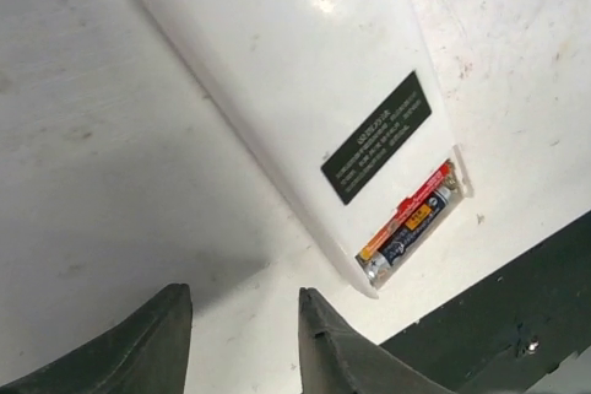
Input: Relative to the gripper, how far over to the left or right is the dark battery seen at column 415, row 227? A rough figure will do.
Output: Around 6 centimeters to the right.
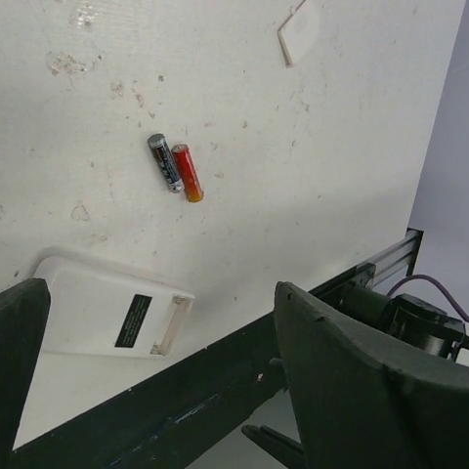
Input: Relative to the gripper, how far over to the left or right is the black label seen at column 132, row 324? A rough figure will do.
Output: Around 2 centimeters to the left.
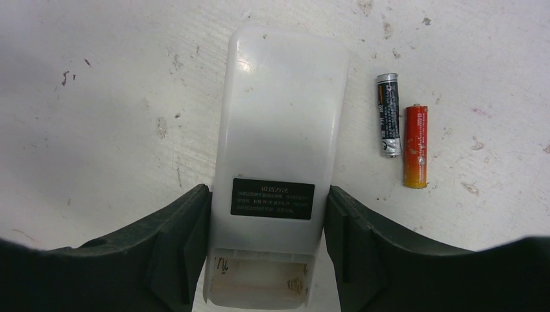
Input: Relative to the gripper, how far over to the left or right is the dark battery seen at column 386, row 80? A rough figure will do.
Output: Around 6 centimeters to the right.
